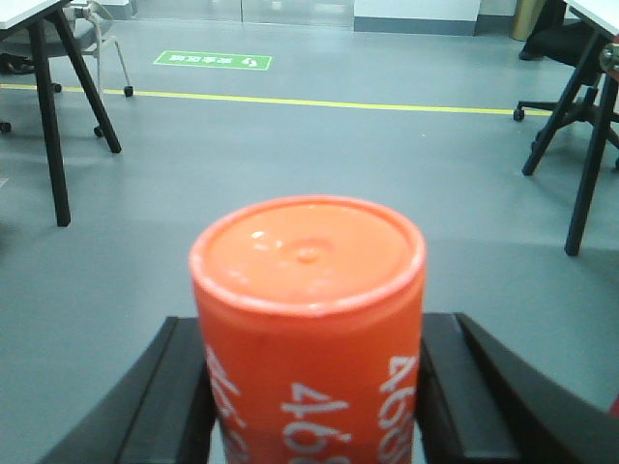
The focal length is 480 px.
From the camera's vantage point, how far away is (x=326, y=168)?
210.1cm

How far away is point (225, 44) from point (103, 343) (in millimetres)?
2639

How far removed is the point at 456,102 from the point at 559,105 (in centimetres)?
81.9

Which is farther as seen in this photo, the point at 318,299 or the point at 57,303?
the point at 57,303

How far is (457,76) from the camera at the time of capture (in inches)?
120.58

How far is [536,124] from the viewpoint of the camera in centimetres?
251.7

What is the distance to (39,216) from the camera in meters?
1.773

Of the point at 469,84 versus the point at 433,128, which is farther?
the point at 469,84

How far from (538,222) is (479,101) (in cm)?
115.0

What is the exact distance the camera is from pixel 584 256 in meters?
1.666

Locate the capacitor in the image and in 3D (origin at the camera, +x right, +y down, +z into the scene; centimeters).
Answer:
[307, 280], at (0.0, 1.1, 7.9)

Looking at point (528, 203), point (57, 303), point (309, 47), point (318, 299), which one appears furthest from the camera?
point (309, 47)

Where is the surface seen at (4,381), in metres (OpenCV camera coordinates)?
(-0.776, 0.423, 1.215)

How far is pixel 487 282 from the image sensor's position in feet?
5.088

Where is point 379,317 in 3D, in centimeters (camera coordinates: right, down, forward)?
(1.1, 1.6, 7.5)

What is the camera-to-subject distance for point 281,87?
284.4cm

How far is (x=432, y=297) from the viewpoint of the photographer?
1491mm

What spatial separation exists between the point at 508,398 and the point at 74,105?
2.852 m
